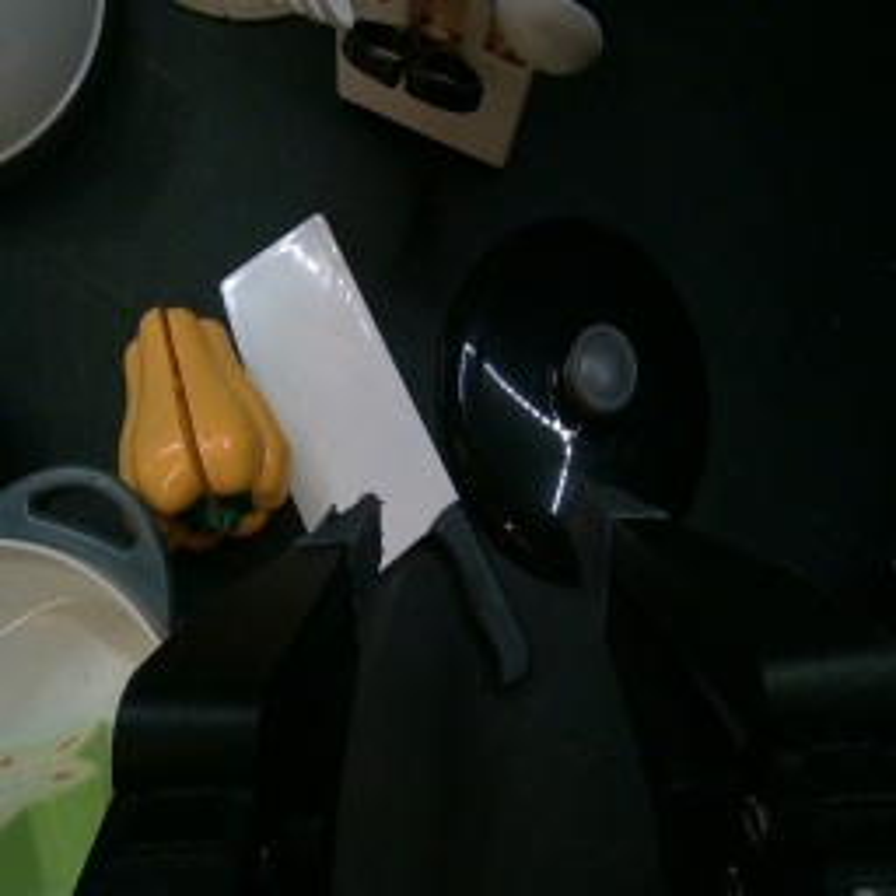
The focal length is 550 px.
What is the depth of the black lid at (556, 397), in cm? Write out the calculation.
Real size ≈ 10.7 cm
Edge pixels: (450, 459), (689, 320)
Apparent size = √((689 − 450)² + (459 − 320)²) = 276 px
Depth = focal length × real size ÷ apparent size = 550 × 10.7 ÷ 276 = 21.3 cm
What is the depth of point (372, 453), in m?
0.204
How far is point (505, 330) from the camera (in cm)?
21.4
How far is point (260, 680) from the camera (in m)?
0.074
